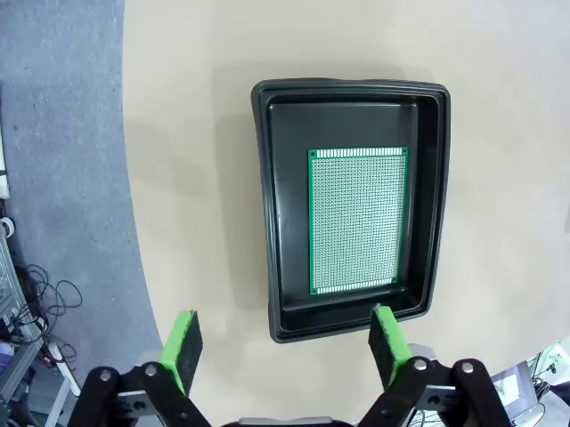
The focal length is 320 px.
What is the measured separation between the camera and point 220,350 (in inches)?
10.71

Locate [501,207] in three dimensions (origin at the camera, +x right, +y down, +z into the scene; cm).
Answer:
(21.8, -1.0, 27.0)

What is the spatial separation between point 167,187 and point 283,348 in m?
0.177

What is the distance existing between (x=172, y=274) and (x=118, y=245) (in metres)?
1.009

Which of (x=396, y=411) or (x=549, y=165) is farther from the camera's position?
(x=549, y=165)

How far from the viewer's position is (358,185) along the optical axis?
0.237 m

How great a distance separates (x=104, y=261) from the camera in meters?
1.103

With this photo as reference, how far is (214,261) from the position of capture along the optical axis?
0.242 m

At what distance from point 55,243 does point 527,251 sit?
140.4 centimetres

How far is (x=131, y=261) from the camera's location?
44.25 inches

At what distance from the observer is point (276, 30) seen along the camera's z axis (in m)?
0.193

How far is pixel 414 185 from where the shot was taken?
0.242 m

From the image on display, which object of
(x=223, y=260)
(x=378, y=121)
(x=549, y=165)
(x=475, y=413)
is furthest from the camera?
(x=549, y=165)

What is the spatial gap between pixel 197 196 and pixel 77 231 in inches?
43.15

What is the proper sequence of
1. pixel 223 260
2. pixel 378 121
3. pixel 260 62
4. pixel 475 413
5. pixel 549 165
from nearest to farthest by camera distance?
pixel 475 413 < pixel 260 62 < pixel 378 121 < pixel 223 260 < pixel 549 165

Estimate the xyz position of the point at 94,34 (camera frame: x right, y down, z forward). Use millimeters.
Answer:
(-642, -621, 819)

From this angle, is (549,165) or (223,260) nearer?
(223,260)

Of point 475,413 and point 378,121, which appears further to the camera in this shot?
point 378,121

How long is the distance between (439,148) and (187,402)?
218 mm

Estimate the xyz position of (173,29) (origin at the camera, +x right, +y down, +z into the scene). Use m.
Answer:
(-0.075, -0.127, 0.181)

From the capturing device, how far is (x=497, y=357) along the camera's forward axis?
1.175 ft

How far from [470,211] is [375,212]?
4.07 inches

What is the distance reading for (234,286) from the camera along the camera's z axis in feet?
0.826
